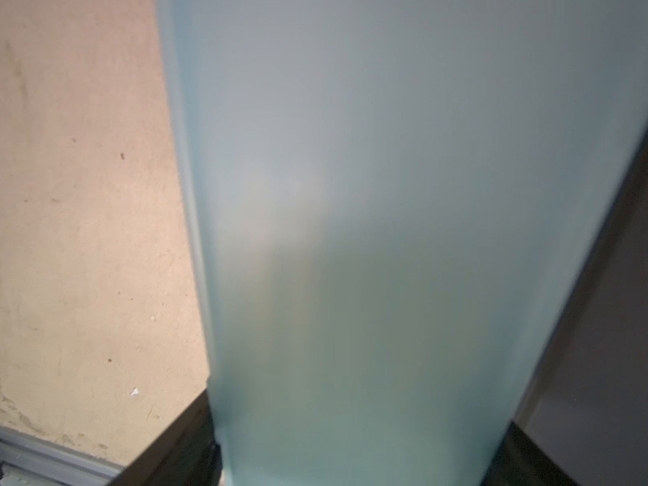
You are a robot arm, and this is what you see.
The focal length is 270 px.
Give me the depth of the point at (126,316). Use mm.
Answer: 176 mm
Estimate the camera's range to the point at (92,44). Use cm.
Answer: 12.4 cm
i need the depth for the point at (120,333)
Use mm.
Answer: 182 mm
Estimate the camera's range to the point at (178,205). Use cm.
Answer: 14.0 cm
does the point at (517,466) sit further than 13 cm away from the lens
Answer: no
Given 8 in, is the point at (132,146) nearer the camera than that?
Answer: yes
